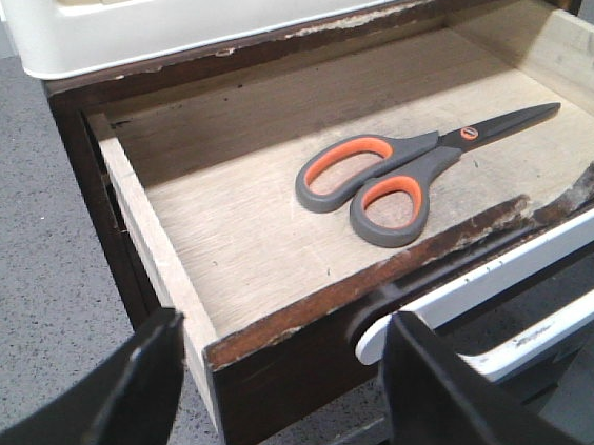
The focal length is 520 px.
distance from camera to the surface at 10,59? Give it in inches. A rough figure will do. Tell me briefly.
The surface at 10,59 has a depth from the camera of 26 inches.
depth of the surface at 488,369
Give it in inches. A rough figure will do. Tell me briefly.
The depth of the surface at 488,369 is 7 inches.
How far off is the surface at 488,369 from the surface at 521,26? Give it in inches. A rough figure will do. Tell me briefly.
The distance separating the surface at 521,26 and the surface at 488,369 is roughly 12 inches.
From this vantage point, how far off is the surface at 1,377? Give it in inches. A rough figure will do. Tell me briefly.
The surface at 1,377 has a depth from the camera of 14 inches.
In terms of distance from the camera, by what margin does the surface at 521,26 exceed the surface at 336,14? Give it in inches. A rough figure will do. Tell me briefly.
The extra depth of the surface at 521,26 over the surface at 336,14 is 4 inches.
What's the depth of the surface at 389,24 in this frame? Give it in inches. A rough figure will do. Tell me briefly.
The surface at 389,24 has a depth from the camera of 11 inches.
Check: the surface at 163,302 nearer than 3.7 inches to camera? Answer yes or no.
No.
